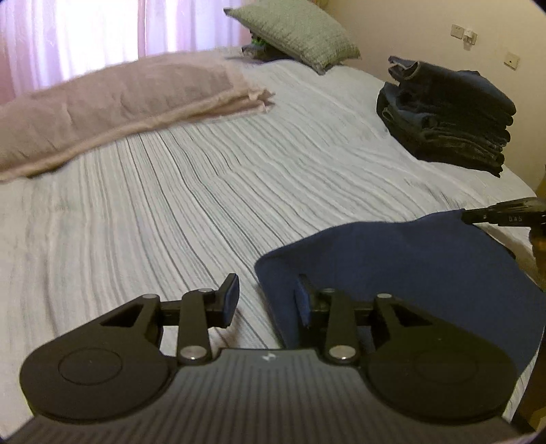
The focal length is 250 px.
**Question:** Kindly provide the distance between the point at (x=252, y=54) and the bed at (x=238, y=170). Give it in cm. No need to be exact. Tell me briefly.
**Answer:** About 78 cm apart.

**Question:** Depth to the grey-green pillow at (x=297, y=30), please. Give it in cm. No need to be exact. Tell me briefly.
**Answer:** I'd estimate 60 cm.

**Question:** In this image, which is closer: the point at (x=237, y=234) or the folded mauve blanket at (x=113, y=106)? Tell me briefly.
**Answer:** The point at (x=237, y=234) is nearer.

**Question:** Find the distance between the bed at (x=238, y=170) and the camera. Give it in cm. No need to be exact. Tell me briefly.
**Answer:** It's about 33 cm away.

**Question:** please estimate depth for the point at (x=109, y=160)
Give it in cm. No need to be exact. Tell me briefly.
**Answer:** About 31 cm from the camera.

**Question:** In this picture, how far from the camera is the point at (x=252, y=54) in cm? No need to be exact. Tell me briefly.
**Answer:** Depth: 83 cm.

**Question:** Next: the point at (x=229, y=249) or the point at (x=193, y=102), which is closer to the camera? Tell me briefly.
**Answer:** Going with the point at (x=229, y=249).

**Question:** Is the distance from the camera to the point at (x=190, y=363) smaller than the distance from the camera to the point at (x=482, y=179)?
**Answer:** Yes.

